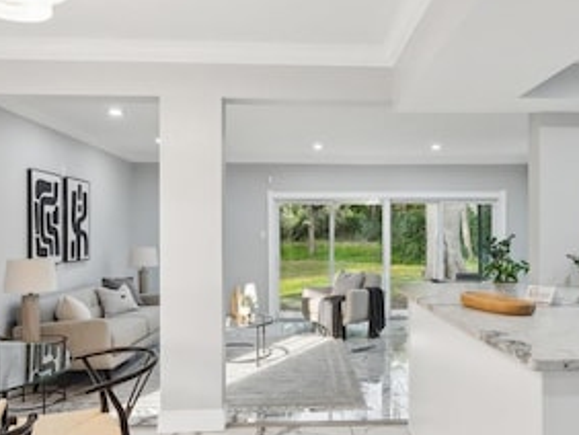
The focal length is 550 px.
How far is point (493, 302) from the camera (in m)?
2.301
